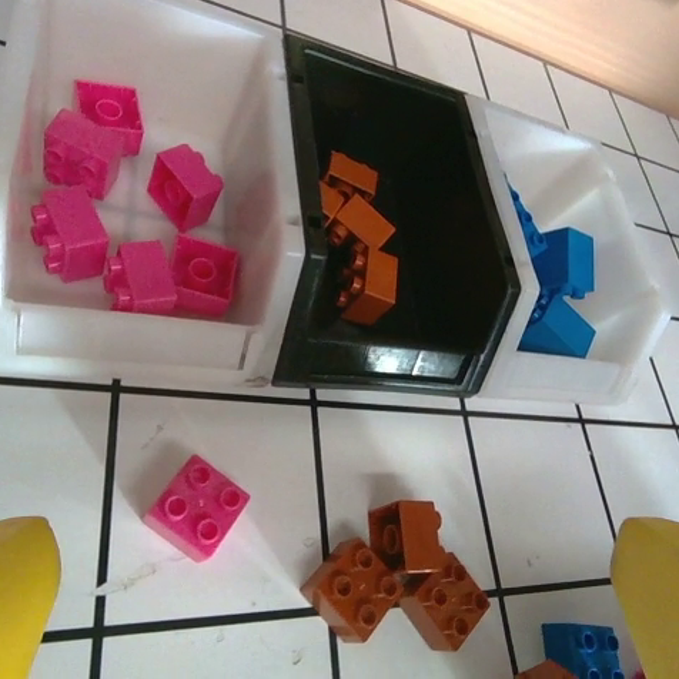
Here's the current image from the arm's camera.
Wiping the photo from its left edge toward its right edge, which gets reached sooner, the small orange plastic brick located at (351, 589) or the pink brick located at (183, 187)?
the pink brick
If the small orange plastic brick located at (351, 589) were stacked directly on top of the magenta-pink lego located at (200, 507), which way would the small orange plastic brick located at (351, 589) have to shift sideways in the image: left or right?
left
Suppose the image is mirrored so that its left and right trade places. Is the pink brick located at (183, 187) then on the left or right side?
right
